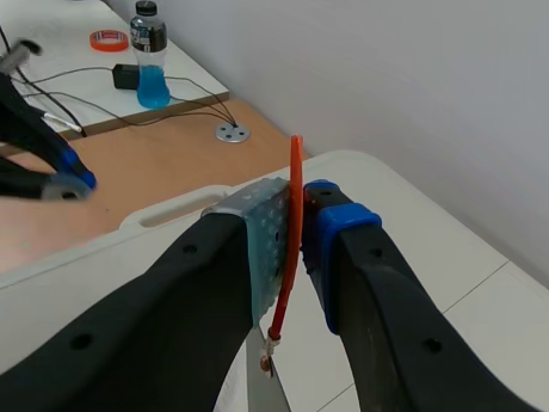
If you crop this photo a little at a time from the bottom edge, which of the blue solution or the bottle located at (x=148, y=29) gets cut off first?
the blue solution
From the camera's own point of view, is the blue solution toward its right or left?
left
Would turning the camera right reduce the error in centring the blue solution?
no
